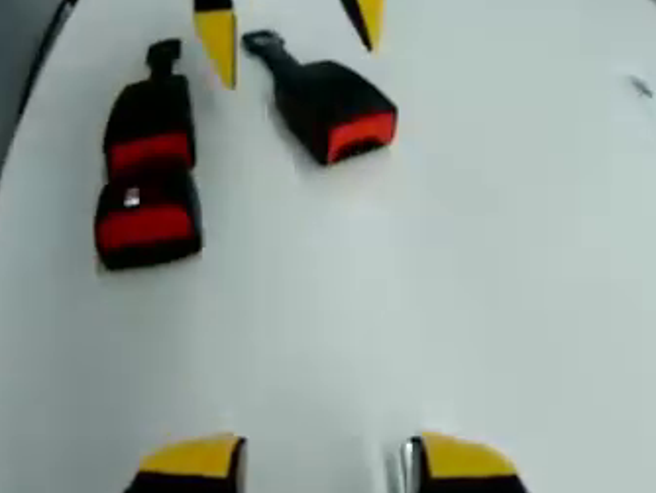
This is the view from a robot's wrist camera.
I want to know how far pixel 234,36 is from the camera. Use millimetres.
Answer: 196 millimetres
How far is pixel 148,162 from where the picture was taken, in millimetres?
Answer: 197 millimetres
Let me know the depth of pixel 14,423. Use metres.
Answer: 0.141 metres
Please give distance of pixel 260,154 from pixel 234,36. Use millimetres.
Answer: 70 millimetres
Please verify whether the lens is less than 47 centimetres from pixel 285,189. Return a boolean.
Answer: true
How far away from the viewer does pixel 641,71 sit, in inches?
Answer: 14.9 inches
